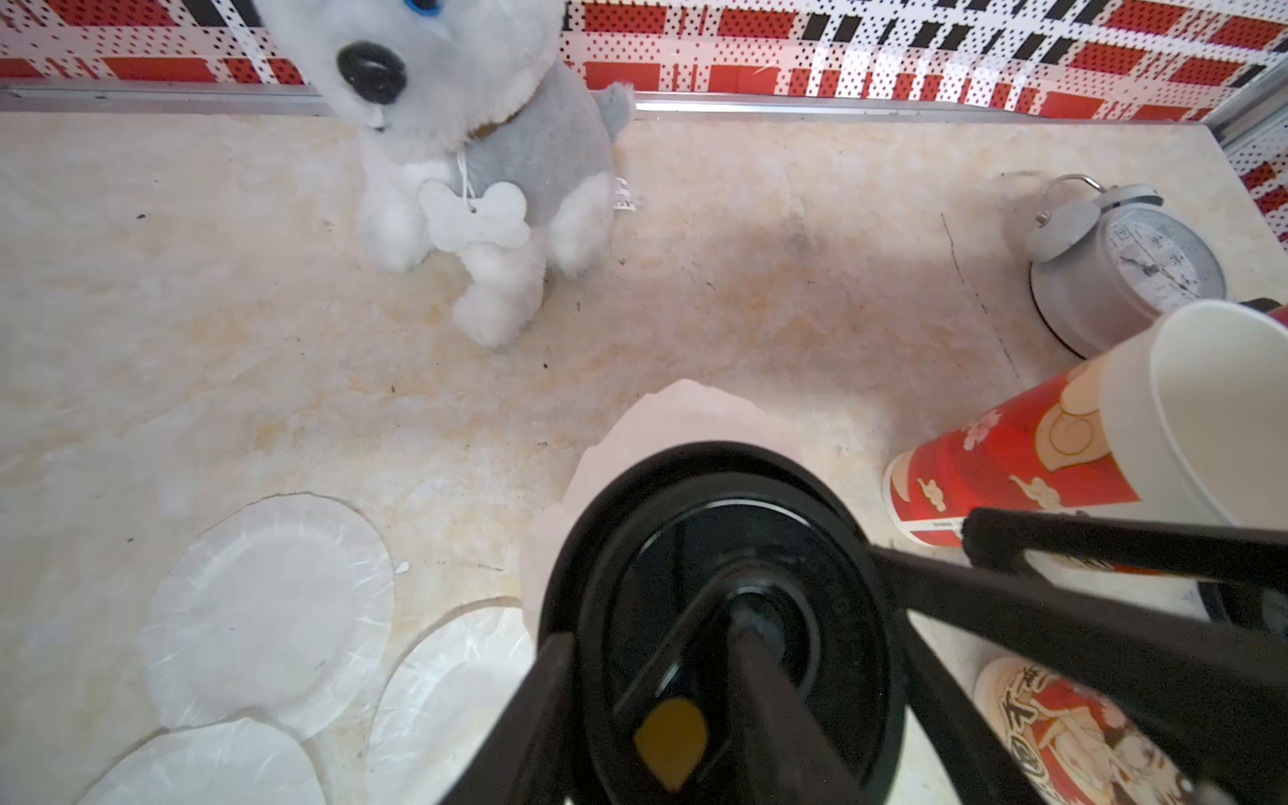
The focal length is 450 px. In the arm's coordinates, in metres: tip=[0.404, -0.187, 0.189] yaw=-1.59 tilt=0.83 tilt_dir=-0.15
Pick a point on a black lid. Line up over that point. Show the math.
Black lid: at (719, 545)
Spot straight below the gripper: (651, 653)
Error right in the picture ≈ 0.014 m
Error up in the picture ≈ 0.020 m
Picture right, in the arm's axes = (cos(yaw), sin(yaw)) = (cos(-1.59), sin(-1.59)) = (-0.019, -1.000)
Picture up, in the arm's axes = (-sin(yaw), cos(yaw)) = (1.000, -0.019)
Move = error right × picture right + error up × picture up = 0.014 × (-0.019, -1.000) + 0.020 × (1.000, -0.019) = (0.020, -0.014) m
Target = tip + move = (0.404, -0.187) + (0.020, -0.014) = (0.424, -0.201) m
Length of the move = √(0.020² + (-0.014)²) = 0.024 m
Lined up before moving (within 0.02 m)? 0.024 ≥ 0.02, so no
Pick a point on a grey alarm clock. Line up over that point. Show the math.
Grey alarm clock: at (1128, 266)
Spot straight below the gripper: (651, 653)
Error right in the picture ≈ 0.373 m
Error up in the picture ≈ 0.213 m
Picture right, in the arm's axes = (cos(yaw), sin(yaw)) = (cos(-1.59), sin(-1.59)) = (-0.019, -1.000)
Picture up, in the arm's axes = (-sin(yaw), cos(yaw)) = (1.000, -0.019)
Move = error right × picture right + error up × picture up = 0.373 × (-0.019, -1.000) + 0.213 × (1.000, -0.019) = (0.206, -0.377) m
Target = tip + move = (0.404, -0.187) + (0.206, -0.377) = (0.610, -0.564) m
Length of the move = √(0.206² + (-0.377)²) = 0.430 m
Lined up before moving (within 0.02 m)? 0.430 ≥ 0.02, so no
